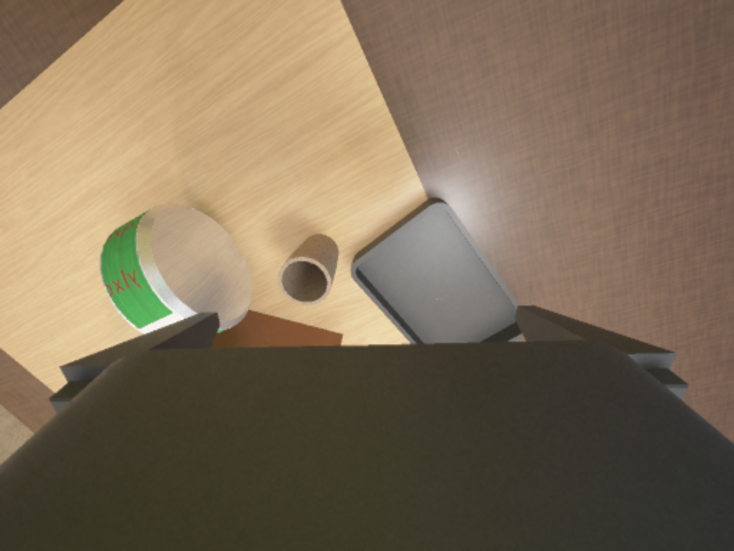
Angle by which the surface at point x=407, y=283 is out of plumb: 90°
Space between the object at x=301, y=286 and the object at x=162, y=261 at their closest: 0.04 metres
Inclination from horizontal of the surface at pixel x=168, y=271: 89°
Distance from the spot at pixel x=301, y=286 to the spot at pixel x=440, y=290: 0.11 metres
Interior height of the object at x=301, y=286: 0.05 metres
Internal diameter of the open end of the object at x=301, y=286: 0.03 metres
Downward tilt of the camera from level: 65°
